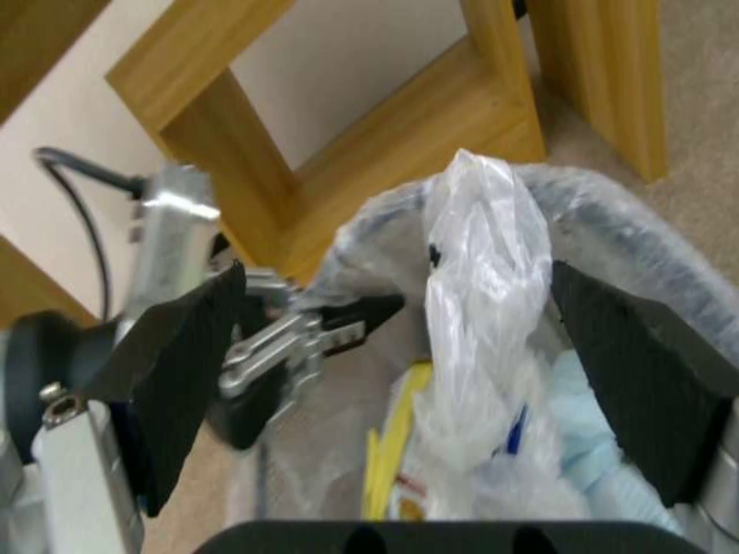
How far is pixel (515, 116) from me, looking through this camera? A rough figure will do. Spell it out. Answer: six hundred fifty-nine millimetres
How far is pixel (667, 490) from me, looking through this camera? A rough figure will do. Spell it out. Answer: eighty-one millimetres
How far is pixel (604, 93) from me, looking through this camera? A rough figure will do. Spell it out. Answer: five hundred seventy-three millimetres
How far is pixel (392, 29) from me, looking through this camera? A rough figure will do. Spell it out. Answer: one thousand sixty-eight millimetres
